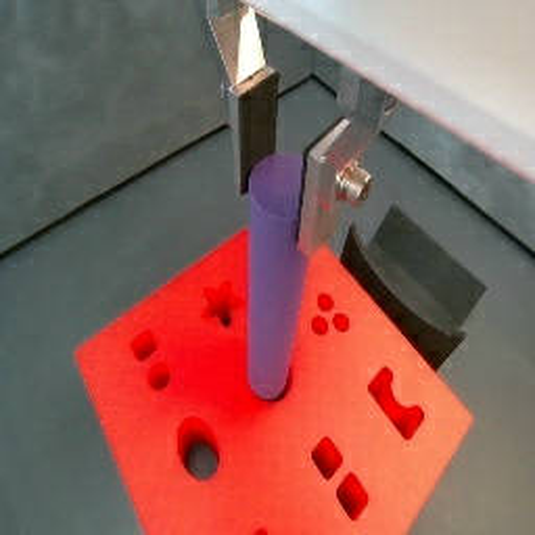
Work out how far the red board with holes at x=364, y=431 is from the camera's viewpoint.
9.7 in
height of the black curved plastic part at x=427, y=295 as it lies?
2.5 in
